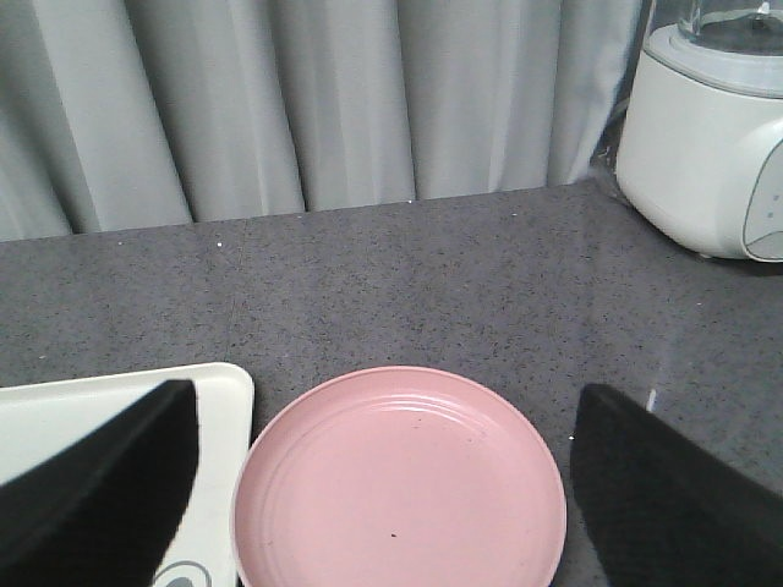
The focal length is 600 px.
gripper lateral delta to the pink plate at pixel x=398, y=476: right by 8 mm
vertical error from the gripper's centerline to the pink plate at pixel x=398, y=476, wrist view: down by 196 mm
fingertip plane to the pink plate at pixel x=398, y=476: 224 mm
